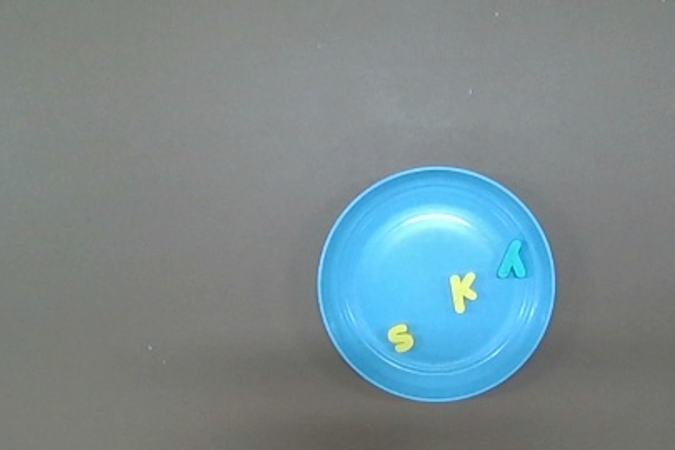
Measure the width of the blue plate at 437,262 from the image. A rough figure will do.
20 centimetres
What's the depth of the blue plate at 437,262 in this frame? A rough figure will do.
55 centimetres
